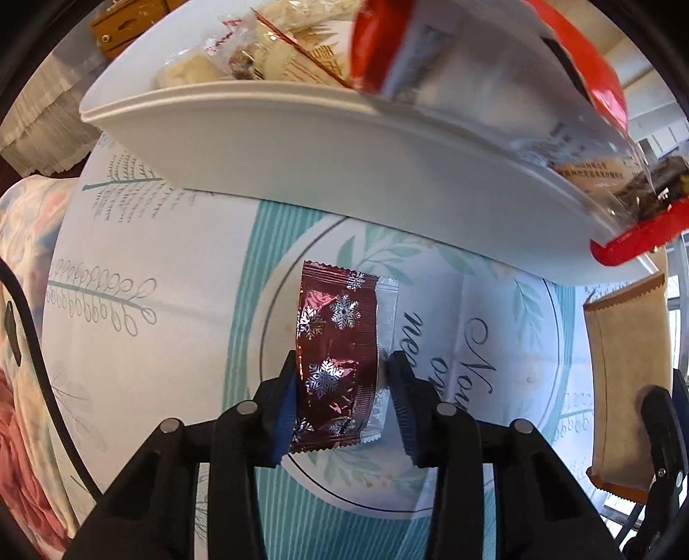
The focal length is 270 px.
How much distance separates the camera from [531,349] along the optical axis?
0.114 meters

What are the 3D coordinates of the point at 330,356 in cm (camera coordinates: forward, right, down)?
(10.4, -0.5, 2.6)

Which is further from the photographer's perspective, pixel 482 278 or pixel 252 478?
pixel 482 278

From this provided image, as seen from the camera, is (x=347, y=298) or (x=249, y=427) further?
(x=347, y=298)

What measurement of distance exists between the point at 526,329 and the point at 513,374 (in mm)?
25

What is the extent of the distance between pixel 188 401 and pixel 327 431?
2.57 inches

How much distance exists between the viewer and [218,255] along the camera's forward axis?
0.114m

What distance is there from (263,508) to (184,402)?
0.063 metres

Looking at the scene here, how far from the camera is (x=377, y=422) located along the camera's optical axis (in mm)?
106

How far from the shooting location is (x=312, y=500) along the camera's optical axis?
0.302ft

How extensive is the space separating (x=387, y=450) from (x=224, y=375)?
0.080 meters

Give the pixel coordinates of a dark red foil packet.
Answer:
(340, 328)

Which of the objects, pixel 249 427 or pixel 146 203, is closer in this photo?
pixel 249 427

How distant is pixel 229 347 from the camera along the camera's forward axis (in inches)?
4.24

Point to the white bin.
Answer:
[302,142]

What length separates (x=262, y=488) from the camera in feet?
0.301

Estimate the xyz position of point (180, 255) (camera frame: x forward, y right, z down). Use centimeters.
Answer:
(11.3, -8.0, -1.8)

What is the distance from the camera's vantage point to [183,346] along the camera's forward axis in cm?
10.5

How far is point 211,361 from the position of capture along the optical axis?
0.106 meters
